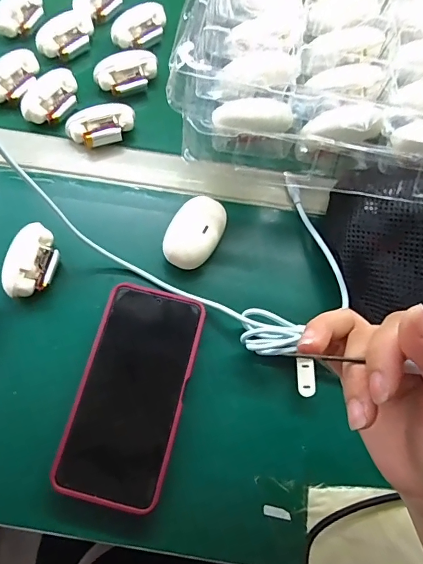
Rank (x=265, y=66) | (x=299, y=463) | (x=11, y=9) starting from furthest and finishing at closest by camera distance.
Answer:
(x=11, y=9)
(x=265, y=66)
(x=299, y=463)

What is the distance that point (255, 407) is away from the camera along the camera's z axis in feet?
1.10

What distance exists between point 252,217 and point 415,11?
229mm

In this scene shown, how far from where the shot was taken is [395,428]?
9.25 inches

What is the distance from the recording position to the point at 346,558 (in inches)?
11.82

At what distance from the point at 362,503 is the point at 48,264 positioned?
307mm

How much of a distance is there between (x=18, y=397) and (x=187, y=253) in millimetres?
179

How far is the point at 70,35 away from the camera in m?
0.45

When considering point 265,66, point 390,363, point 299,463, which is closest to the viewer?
point 390,363

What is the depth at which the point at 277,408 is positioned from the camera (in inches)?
13.21

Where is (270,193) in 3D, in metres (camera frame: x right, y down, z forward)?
(0.055, -0.083, 0.418)

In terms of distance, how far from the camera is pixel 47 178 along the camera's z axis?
0.40 metres

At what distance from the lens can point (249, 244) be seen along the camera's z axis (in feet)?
1.33

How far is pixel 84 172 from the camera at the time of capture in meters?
0.41

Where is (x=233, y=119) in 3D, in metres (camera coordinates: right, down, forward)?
(0.016, -0.124, 0.338)

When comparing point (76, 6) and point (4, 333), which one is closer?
point (4, 333)

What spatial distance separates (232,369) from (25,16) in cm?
42.9

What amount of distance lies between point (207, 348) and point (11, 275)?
6.74 inches

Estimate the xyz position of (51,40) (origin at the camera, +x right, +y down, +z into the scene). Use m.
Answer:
(-0.167, -0.249, 0.450)

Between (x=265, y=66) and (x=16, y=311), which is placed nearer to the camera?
(x=16, y=311)

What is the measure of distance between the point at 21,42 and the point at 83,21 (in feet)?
0.25

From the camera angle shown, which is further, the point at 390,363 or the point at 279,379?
the point at 279,379

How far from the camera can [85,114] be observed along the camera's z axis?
407 millimetres
